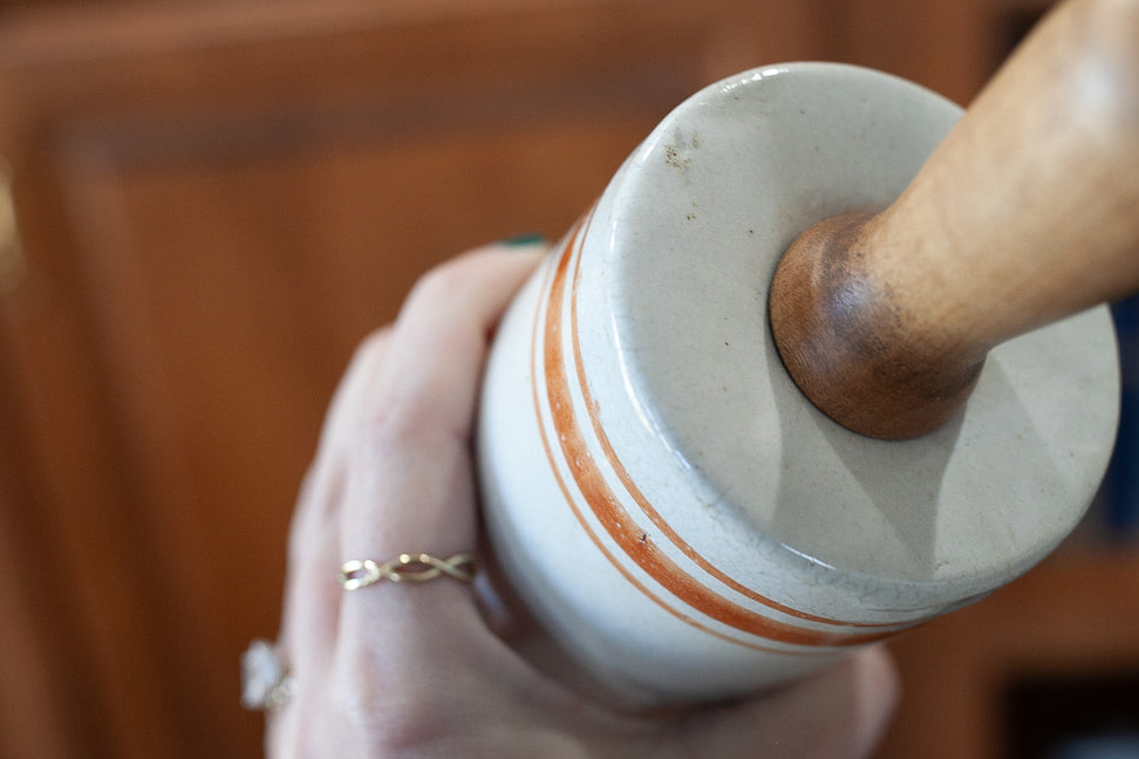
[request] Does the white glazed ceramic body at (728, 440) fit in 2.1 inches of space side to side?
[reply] No.
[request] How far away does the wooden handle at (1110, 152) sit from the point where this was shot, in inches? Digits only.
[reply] 6
